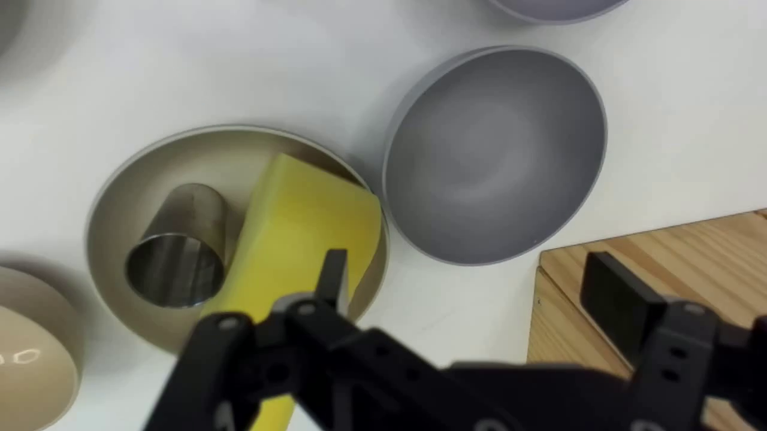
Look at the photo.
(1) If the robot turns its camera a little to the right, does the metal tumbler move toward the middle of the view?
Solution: no
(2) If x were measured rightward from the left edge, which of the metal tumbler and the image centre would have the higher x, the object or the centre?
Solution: the centre
